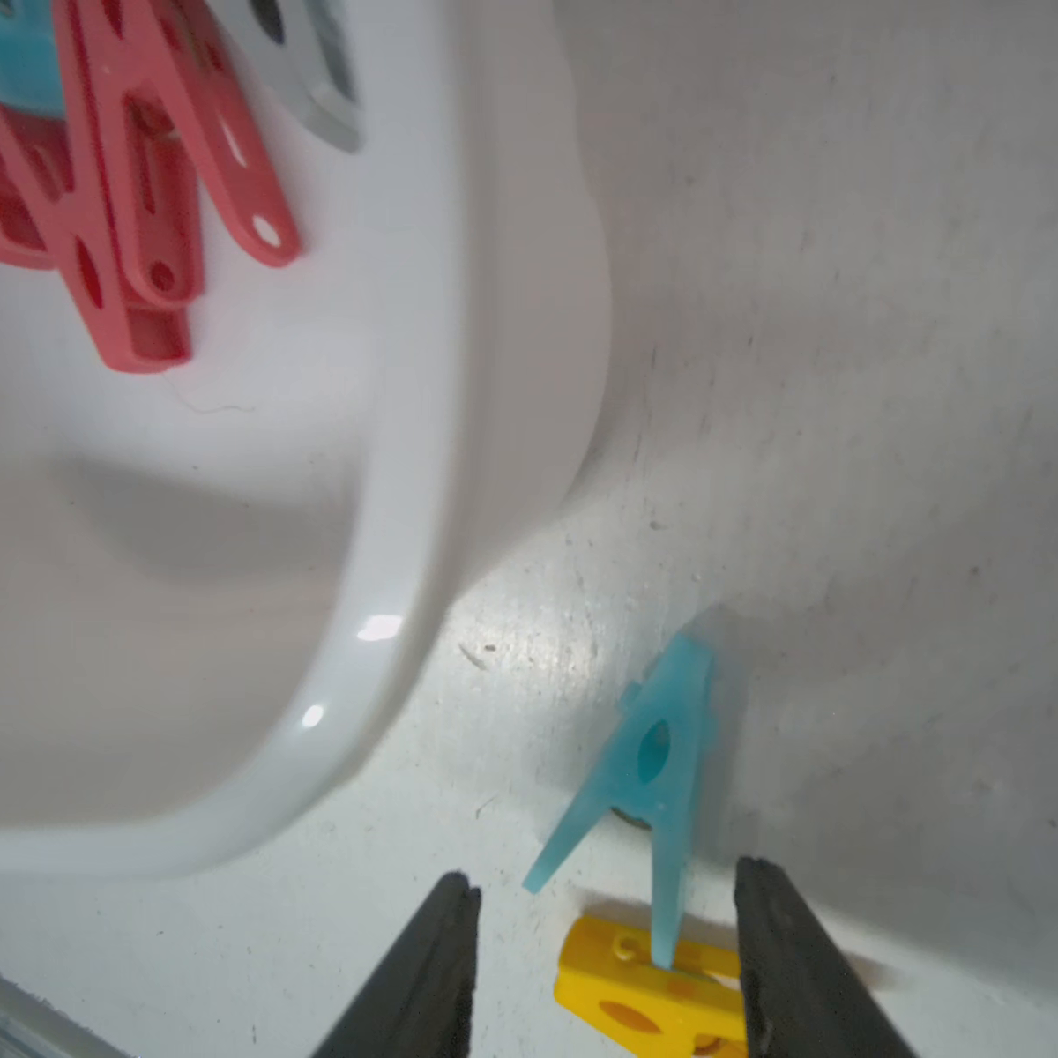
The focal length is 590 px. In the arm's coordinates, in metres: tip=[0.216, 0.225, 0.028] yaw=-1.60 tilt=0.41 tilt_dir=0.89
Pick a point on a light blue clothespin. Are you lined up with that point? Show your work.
Light blue clothespin: at (642, 780)
Where the gripper would land: (577, 866)
Offset right in the picture ≈ 0.010 m
Offset up in the picture ≈ 0.016 m
Picture right, in the arm's axes = (cos(yaw), sin(yaw)) = (cos(-1.60), sin(-1.60)) = (-0.029, -1.000)
Picture up, in the arm's axes = (-sin(yaw), cos(yaw)) = (1.000, -0.029)
Move = offset right × picture right + offset up × picture up = 0.010 × (-0.029, -1.000) + 0.016 × (1.000, -0.029) = (0.016, -0.010) m
New position = tip + move = (0.216, 0.225) + (0.016, -0.010) = (0.232, 0.215) m
Distance to move = √(0.016² + (-0.010)²) = 0.019 m
Lined up (within 0.02 m)? 0.019 < 0.02, so yes
